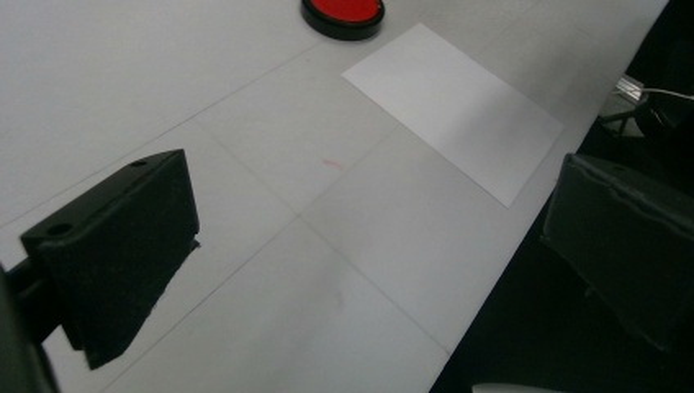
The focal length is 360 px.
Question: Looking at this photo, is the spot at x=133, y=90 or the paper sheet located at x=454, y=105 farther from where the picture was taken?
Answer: paper sheet located at x=454, y=105

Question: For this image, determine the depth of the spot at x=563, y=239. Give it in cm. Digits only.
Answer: 8.1

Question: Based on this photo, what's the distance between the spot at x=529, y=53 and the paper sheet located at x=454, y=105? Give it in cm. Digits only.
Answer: 11.7

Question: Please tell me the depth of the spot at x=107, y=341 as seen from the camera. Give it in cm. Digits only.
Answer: 6.2

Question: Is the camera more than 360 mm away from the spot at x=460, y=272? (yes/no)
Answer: no

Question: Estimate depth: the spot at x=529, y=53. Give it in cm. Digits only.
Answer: 32.0

